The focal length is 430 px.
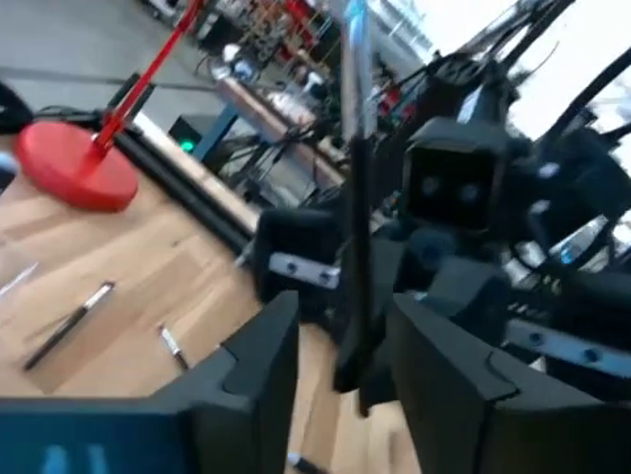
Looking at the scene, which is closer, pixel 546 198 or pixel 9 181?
pixel 546 198

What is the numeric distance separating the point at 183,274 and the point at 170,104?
324.5 cm

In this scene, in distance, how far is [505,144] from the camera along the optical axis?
0.19 meters

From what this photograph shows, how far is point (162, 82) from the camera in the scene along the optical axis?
362.6cm

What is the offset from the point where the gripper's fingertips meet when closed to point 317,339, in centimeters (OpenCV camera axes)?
(-0.6, 13.6, 54.4)

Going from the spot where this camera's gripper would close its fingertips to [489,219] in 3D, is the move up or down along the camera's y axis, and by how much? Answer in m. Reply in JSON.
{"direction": "up", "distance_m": 0.028}

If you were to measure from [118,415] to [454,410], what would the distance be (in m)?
0.06

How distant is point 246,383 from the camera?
0.06 meters

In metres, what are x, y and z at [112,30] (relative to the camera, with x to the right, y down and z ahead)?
(-1.833, -1.857, 3.811)

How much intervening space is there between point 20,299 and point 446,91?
0.48 m

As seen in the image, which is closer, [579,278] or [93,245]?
[579,278]

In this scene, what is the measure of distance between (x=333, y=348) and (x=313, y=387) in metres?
0.12

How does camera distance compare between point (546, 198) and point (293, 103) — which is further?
point (293, 103)

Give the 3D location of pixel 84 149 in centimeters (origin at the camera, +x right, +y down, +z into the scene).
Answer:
(-29.9, -11.3, 54.7)

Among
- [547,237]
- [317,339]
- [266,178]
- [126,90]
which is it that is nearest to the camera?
[547,237]

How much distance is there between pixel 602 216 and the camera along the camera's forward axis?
9.18 inches

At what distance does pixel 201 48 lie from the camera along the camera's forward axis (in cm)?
517.5

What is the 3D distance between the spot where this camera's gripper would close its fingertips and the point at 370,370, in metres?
0.03

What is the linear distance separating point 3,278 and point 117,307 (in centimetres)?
10.2

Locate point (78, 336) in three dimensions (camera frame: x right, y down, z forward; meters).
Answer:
(-0.212, 0.089, 0.375)

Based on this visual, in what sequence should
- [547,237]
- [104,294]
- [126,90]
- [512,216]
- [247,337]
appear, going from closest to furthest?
[247,337]
[512,216]
[547,237]
[104,294]
[126,90]

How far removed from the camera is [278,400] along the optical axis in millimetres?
71

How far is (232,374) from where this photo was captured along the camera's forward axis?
0.06 metres

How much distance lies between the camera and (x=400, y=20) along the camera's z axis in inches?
166.81

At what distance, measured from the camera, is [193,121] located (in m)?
2.10

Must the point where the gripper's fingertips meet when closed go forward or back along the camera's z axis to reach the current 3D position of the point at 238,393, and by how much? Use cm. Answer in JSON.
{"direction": "back", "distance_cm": 5.2}
